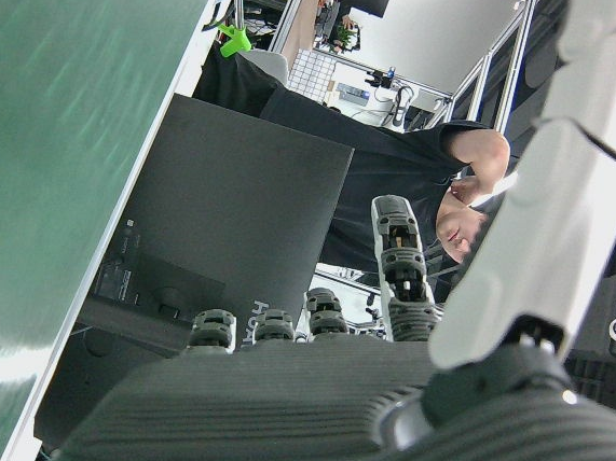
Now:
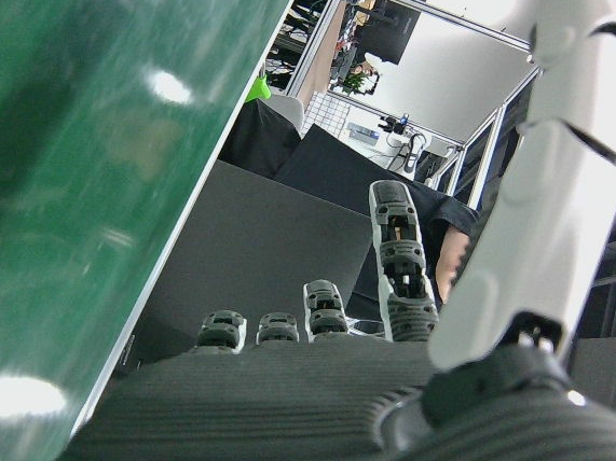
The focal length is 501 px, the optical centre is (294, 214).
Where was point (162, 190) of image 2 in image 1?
[134, 80]
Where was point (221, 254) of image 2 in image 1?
[207, 189]
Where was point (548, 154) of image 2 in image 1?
moved
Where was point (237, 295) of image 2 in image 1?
[225, 226]
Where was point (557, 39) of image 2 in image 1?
moved
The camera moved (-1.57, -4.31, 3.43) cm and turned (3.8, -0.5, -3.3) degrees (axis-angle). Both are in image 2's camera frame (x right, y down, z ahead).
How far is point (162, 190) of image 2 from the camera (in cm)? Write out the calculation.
In image 1: (134, 80)
Lens distortion: small
Corrected for the turn = (134, 80) rotated by (-3.8, 0.5, 3.3) degrees = (148, 107)
Parallax in y = 107 - 190 = -83 px
Pixels from centre = 107 - 214 = -107 px
Depth = (focal length * move down - pixels from centre * move ahead) / parallax = (501 * (-4.31) - (-107) * 3.43) / (-83) = (-2159.31 - (-367.01)) / (-83) = -1792.3 / (-83) = 21.6 cm
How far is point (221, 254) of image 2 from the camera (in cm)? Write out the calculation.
In image 1: (207, 189)
Lens distortion: small
Corrected for the turn = (207, 189) rotated by (-3.8, 0.5, 3.3) degrees = (212, 217)
Parallax in y = 217 - 254 = -37 px
Pixels from centre = 217 - 214 = 3 px
Depth = (focal length * move down - pixels from centre * move ahead) / parallax = (501 * (-4.31) - 3 * 3.43) / (-37) = (-2159.31 - 10.29) / (-37) = -2169.6 / (-37) = 58.6 cm
